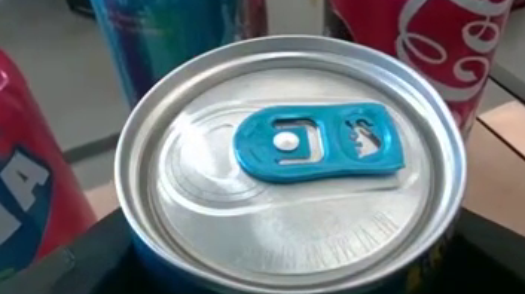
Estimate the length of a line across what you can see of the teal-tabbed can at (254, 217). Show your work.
Actual size ≈ 4.9 cm
Endpoints: (125, 217), (457, 217)
Apparent size = 457 - 125 = 332 px
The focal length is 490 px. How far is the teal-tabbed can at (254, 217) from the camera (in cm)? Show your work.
Distance from the camera = focal length · actual size / apparent size = 490 · 4.9 / 332 = 7.2 cm
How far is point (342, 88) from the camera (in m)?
0.089
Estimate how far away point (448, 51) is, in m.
0.159
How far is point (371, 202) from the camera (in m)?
0.072
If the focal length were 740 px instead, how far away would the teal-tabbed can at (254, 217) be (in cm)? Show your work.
Distance from the camera = focal length · actual size / apparent size = 740 · 4.9 / 332 = 10.9 cm
